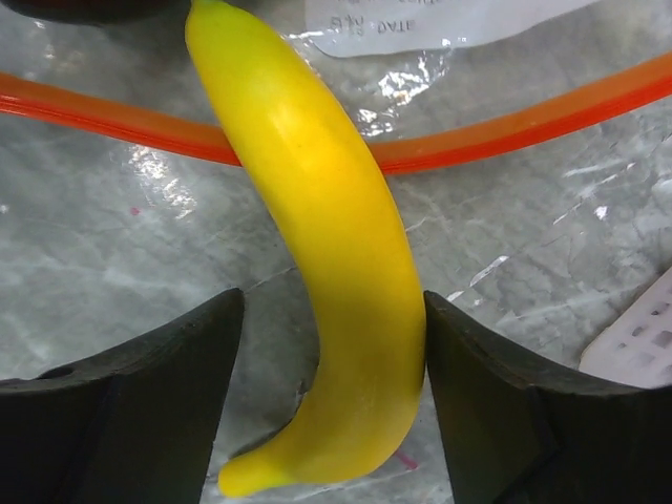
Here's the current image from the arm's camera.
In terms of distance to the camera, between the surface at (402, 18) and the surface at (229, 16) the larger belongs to the surface at (402, 18).
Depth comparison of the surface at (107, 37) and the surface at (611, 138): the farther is the surface at (611, 138).
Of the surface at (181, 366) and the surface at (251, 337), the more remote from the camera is the surface at (251, 337).
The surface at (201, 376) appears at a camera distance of 10.8 centimeters.
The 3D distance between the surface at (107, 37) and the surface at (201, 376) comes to 11.0 centimeters.
